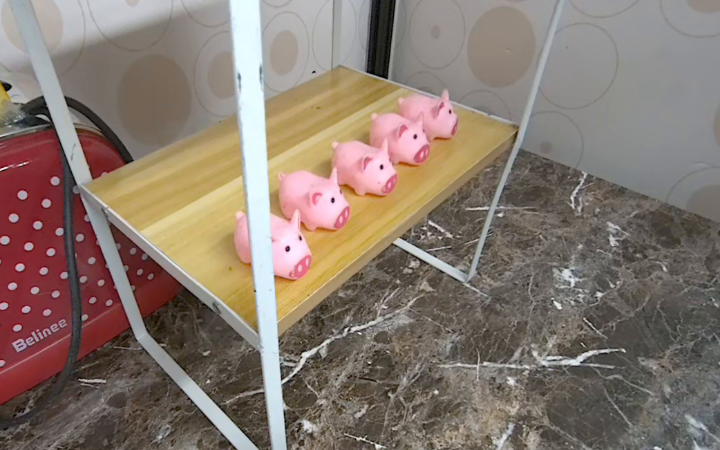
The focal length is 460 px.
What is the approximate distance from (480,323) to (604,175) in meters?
0.405

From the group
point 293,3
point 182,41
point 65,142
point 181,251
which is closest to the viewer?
point 181,251

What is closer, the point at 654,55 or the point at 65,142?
the point at 65,142

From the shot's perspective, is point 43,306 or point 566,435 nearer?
point 43,306

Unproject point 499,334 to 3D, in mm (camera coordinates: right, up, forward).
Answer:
(131, -101, 458)

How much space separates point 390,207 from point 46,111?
10.17 inches

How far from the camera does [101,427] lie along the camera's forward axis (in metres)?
0.347

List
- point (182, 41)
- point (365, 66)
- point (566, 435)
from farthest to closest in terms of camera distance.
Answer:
point (365, 66) → point (182, 41) → point (566, 435)

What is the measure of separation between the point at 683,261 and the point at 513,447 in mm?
324

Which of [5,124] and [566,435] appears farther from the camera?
[566,435]

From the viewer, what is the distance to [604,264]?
0.547 metres

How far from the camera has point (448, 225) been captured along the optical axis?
1.919 ft

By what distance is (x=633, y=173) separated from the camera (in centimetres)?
72.9

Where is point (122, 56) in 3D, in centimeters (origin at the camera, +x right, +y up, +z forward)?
(-28.2, 18.3, 54.5)

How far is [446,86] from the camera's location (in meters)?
0.859

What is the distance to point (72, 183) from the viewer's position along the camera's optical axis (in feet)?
1.054

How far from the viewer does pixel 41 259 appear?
33.2 centimetres

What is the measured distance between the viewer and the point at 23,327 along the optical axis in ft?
1.110

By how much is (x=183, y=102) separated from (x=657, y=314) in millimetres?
601

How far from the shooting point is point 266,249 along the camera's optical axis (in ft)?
0.663

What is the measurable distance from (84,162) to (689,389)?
525 millimetres

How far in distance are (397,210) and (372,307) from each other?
0.574 ft

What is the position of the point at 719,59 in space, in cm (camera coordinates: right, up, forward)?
(40.9, 17.2, 62.8)
